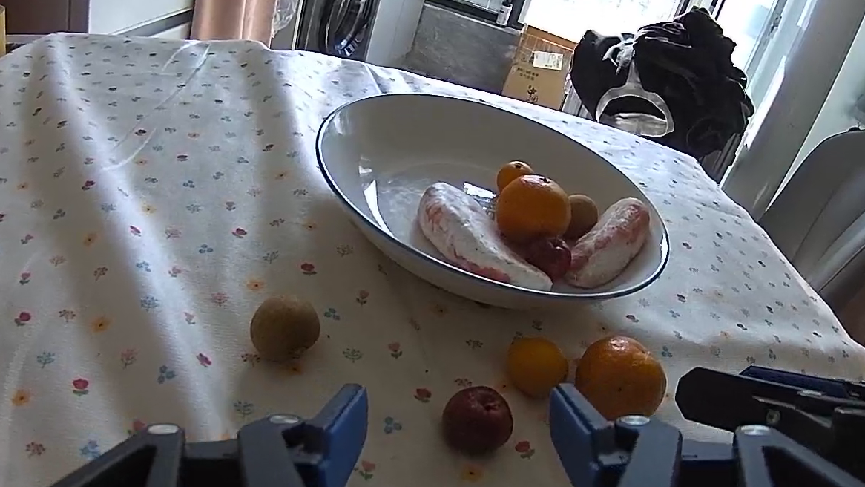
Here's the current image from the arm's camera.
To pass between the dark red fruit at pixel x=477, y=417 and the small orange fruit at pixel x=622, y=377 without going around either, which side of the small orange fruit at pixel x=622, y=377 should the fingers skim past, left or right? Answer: left
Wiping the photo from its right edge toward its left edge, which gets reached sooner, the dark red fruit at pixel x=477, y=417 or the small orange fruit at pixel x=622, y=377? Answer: the small orange fruit
